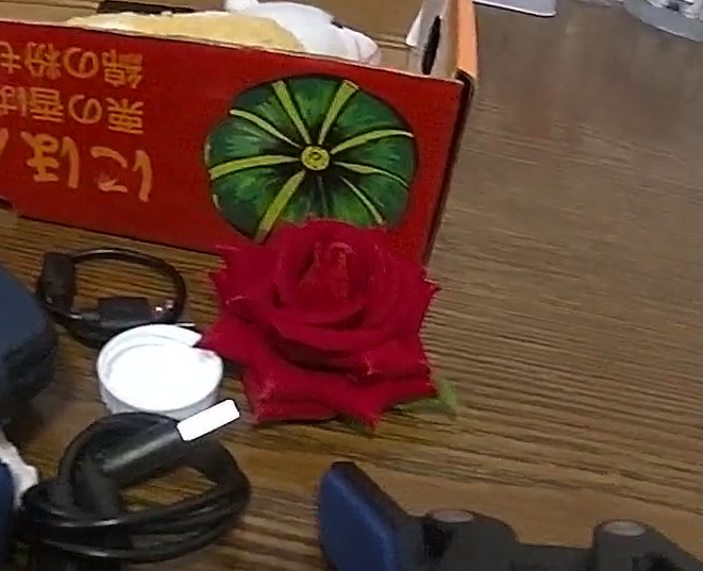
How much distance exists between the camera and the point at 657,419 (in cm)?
21.5

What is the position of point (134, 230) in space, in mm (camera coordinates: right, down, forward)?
(-66, -17, 236)

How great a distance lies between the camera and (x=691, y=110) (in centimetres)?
43.9

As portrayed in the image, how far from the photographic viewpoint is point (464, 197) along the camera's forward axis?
0.977 feet

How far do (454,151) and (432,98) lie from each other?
17 millimetres

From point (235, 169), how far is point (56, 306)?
63 mm

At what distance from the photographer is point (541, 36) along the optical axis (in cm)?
49.7

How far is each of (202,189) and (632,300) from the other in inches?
5.86

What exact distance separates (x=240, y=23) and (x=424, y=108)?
0.079 m

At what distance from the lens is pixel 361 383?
0.186 metres

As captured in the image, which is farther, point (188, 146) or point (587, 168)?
point (587, 168)

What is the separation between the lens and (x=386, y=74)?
7.78 inches

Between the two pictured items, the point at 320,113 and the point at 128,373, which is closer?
the point at 128,373

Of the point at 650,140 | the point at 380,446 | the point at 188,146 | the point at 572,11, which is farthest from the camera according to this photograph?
the point at 572,11

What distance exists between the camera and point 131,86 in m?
0.206

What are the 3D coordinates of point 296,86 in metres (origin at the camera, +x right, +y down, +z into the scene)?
(-0.013, -0.052, 0.202)

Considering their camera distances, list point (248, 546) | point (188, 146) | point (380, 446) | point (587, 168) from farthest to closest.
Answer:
point (587, 168) → point (188, 146) → point (380, 446) → point (248, 546)

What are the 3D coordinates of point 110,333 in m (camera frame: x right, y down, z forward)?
(-0.063, 0.013, 0.199)

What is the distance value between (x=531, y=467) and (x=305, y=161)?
0.329 feet

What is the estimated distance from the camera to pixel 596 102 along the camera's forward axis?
1.357 feet

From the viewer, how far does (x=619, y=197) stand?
0.324 metres

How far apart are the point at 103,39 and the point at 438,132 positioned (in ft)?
0.304
